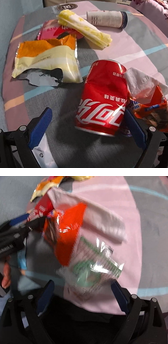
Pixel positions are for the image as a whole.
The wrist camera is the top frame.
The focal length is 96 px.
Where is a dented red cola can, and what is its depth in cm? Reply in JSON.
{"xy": [103, 100], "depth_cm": 10.3}
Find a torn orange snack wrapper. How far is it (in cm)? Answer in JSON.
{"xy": [152, 113], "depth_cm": 9.6}
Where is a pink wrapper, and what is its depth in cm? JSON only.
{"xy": [52, 31], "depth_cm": 17.3}
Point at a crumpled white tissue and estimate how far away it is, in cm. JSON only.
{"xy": [141, 81], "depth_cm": 10.9}
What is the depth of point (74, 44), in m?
0.172
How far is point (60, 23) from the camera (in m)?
0.168
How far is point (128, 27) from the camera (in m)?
0.253
